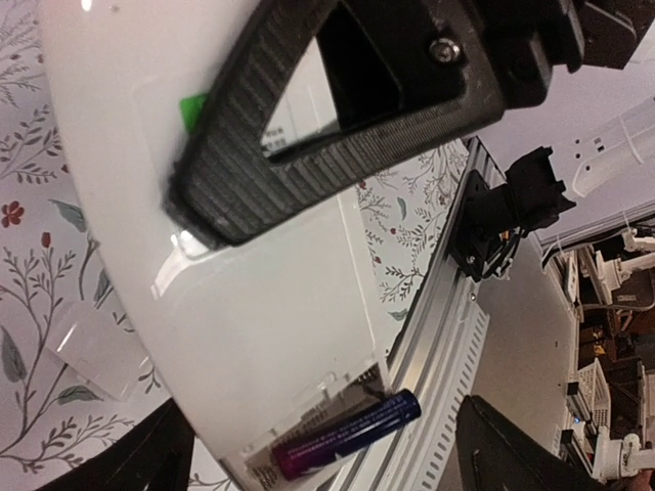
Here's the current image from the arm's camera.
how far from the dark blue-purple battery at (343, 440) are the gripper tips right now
1.2 cm.
